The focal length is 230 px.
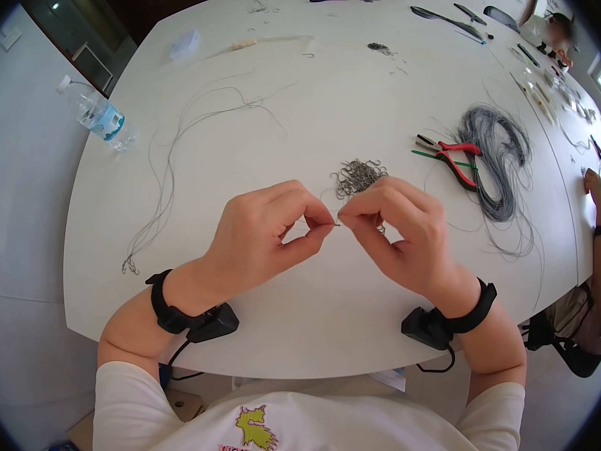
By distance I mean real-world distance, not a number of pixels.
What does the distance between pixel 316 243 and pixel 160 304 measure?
16.7 cm

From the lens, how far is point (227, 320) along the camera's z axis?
23.0 centimetres

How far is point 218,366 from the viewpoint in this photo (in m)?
0.264

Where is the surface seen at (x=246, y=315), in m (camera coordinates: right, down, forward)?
(-0.064, 0.109, 0.257)

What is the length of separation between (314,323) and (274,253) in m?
0.130

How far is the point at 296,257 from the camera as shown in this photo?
0.194 m

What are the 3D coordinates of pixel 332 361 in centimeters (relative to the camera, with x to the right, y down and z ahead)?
(4.5, 18.5, 27.3)

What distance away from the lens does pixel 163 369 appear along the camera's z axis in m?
0.817

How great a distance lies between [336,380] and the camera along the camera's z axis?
0.917ft

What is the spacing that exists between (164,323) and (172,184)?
21.4 cm

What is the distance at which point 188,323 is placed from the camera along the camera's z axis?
0.198 meters

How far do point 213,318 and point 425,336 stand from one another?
0.235m

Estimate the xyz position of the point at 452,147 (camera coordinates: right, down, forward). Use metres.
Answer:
(0.227, -0.114, 0.273)

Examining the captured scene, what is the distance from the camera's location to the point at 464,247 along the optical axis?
0.258m

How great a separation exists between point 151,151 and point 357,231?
0.367m

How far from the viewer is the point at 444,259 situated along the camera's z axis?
0.151 meters

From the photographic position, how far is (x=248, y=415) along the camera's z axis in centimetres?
17.9

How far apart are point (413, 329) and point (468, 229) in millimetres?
165
